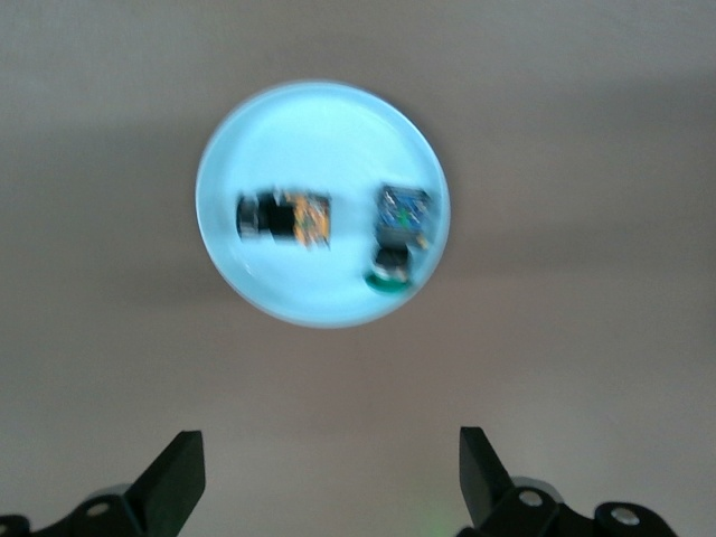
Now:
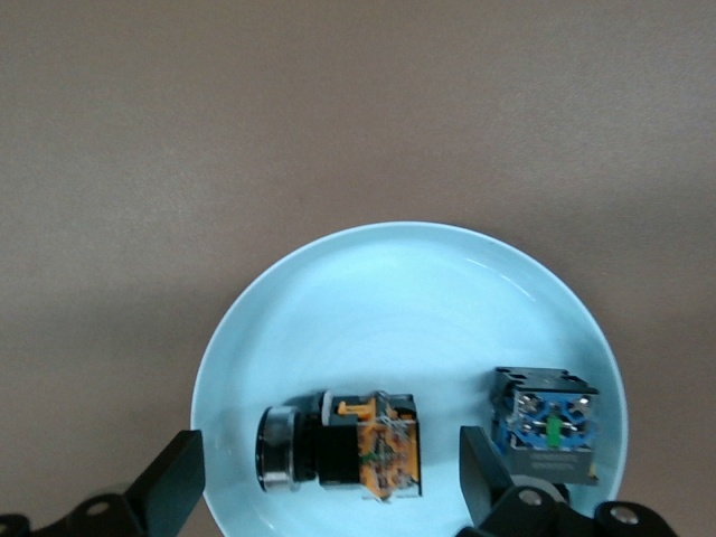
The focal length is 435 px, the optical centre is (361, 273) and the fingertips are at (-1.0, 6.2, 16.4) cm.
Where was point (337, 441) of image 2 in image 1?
[282, 213]
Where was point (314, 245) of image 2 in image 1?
[274, 92]
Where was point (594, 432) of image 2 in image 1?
[425, 222]
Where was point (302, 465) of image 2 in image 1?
[262, 223]
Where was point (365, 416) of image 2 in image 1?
[300, 202]
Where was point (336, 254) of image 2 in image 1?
[287, 99]
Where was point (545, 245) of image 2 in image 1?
[420, 110]
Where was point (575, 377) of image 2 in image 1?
[423, 191]
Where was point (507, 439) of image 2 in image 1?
[379, 221]
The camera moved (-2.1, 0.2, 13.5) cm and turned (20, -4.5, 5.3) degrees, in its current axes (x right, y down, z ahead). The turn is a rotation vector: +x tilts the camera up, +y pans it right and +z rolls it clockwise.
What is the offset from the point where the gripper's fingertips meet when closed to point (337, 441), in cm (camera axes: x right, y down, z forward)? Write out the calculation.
Same point in image 1: (282, 213)
Lens distortion: small
Corrected for the turn = (282, 213) rotated by (-20, 4.5, -5.3) degrees = (318, 372)
Disparity in y = 372 - 441 = -69 px
Pixels from centre = 372 - 273 = 99 px
Depth = (focal length * move down - pixels from centre * move ahead) / disparity = (435 * 0.2 - 99 * 13.5) / (-69) = (87 - 1336.5) / (-69) = -1249.5 / (-69) = 18.1 cm
Right of the camera = (x - centre x) * depth / focal length = (337 - 361) * 18.1 / 435 = -1.0 cm
Down from the camera = (y - centre y) * depth / focal length = (441 - 273) * 18.1 / 435 = 7.0 cm
Offset = (right, down, depth) - fingertips = (-1.0, 7.0, 18.1) - (-1.0, 6.2, 16.4) = (0.0, 0.8, 1.7) cm
Would closing now pinch that exact spot? no
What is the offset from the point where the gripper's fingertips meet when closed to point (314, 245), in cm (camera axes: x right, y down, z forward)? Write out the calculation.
Same point in image 1: (274, 92)
Lens distortion: small, but the point shifts too little to triangulate reliably
Estimated depth ≈ 17.6 cm
Right of the camera = (x - centre x) * depth / focal length = (314 - 361) * 17.6 / 435 = -1.9 cm
Down from the camera = (y - centre y) * depth / focal length = (245 - 273) * 17.6 / 435 = -1.1 cm
Offset = (right, down, depth) - fingertips = (-1.9, -1.1, 17.6) - (-1.0, 6.2, 16.4) = (-0.9, -7.3, 1.2) cm
Would closing now pinch that exact spot? no
